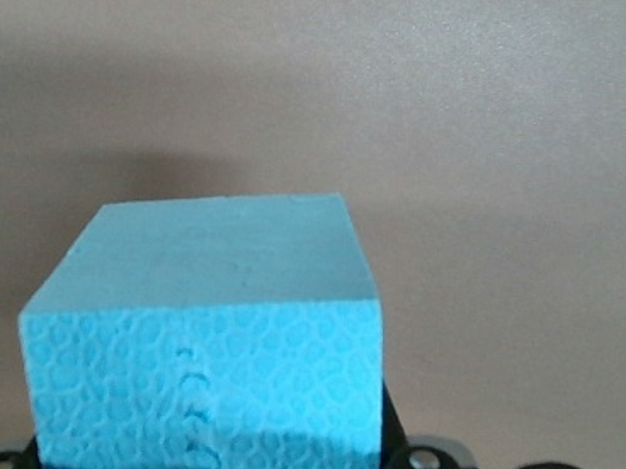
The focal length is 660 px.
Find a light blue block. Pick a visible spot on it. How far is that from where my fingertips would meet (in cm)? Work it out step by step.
Where the fingertips would meet: pixel (229, 393), depth: about 16.4 cm
Light blue block: pixel (203, 337), depth: about 10.7 cm
Ahead = object depth - fingertip depth = 10.7 - 16.4 = -5.7 cm
Right of the fingertips: about 0.0 cm
Down from the fingertips: about -3.0 cm
Straight-line distance = sqrt(ahead^2 + right^2 + down^2) = sqrt((-5.7)^2 + 0.0^2 + (-3.0)^2) = 6.4 cm
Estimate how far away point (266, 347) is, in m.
0.107
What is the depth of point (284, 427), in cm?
11.0
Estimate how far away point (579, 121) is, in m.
0.256
